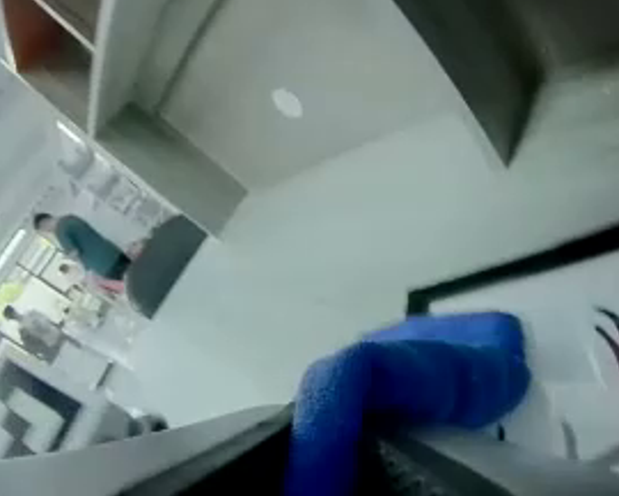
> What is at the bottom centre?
It's a soft, blue, cloth-like item at the gripper.
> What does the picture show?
A tilted view of a pale desk or shelf unit with a blue cloth-like item at the gripper, and people in a bright room in the background.
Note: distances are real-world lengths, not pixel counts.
> How far does the point at column 335, row 244 sit from the point at column 184, row 258?
819 millimetres
> What's the distance to the cloth seen at column 416, row 380 from the camera position?
98 millimetres.
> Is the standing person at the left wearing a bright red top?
No, that person's top is dark teal.
